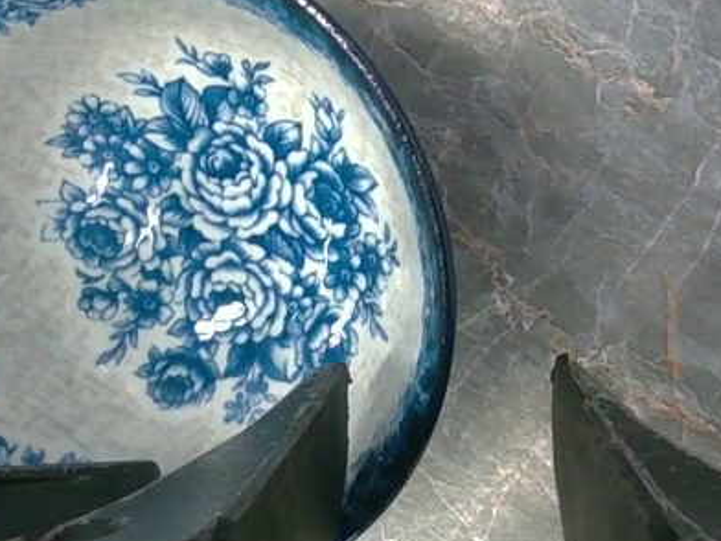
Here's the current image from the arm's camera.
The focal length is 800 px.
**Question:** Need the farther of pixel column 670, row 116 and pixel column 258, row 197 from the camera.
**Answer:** Looks like pixel column 258, row 197.

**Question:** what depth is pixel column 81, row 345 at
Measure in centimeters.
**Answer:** Looks like 18.3 centimetres.

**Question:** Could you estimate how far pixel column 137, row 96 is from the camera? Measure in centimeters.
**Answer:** Estimated at 17.5 centimetres.

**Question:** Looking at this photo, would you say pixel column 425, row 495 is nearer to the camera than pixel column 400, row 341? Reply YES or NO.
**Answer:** NO.

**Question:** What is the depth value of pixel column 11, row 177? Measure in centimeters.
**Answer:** Roughly 17.7 centimetres from the viewpoint.

